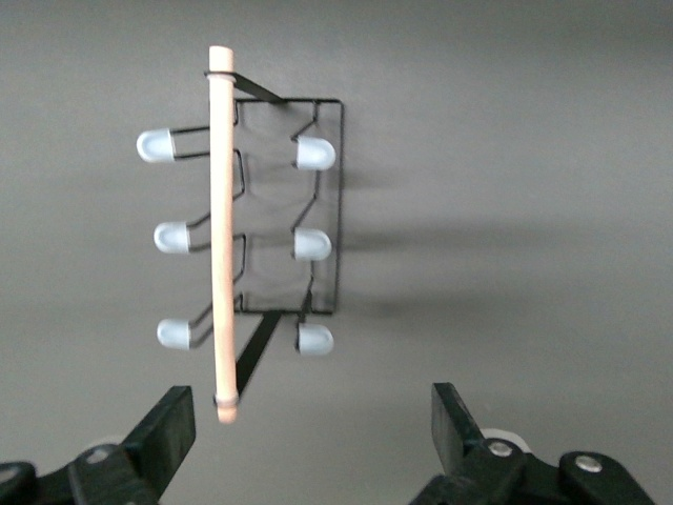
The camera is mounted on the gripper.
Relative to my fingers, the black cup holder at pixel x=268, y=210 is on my left.
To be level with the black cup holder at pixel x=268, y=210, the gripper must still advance 27.8 cm.
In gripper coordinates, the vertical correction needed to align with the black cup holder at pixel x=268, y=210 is 8.7 cm up.
